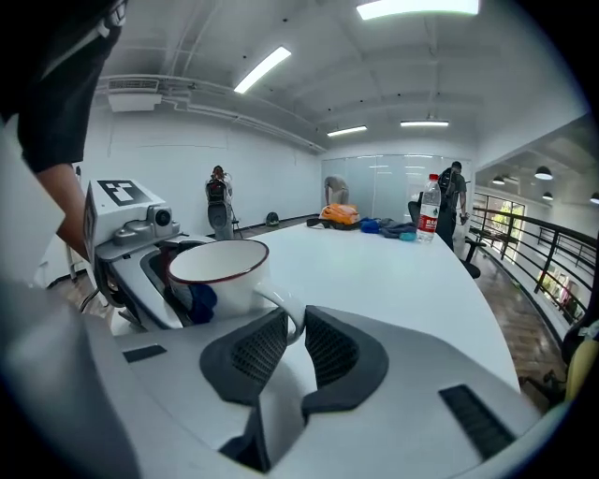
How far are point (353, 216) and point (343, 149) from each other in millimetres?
5884

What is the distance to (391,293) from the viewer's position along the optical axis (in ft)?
0.66

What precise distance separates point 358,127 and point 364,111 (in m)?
0.81

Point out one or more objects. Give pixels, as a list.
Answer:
- cup (220, 270)
- water bottle (427, 209)

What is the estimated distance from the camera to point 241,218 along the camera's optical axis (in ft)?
13.00

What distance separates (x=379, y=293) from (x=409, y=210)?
1570mm

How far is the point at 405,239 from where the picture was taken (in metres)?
0.41

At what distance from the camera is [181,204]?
2718 millimetres

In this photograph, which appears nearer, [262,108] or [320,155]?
[262,108]

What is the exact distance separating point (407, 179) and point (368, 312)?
5.42 m

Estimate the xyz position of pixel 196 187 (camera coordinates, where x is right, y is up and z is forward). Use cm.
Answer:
(-242.0, 119.3, 288.4)

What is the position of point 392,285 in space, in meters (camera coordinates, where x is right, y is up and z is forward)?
(0.171, -0.087, 0.219)

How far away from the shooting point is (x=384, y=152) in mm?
4085

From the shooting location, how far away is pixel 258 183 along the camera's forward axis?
4091 millimetres

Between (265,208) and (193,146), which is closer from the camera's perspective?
(193,146)

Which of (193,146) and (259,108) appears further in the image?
(259,108)

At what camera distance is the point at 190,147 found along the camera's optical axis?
252.4cm

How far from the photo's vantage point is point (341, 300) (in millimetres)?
202
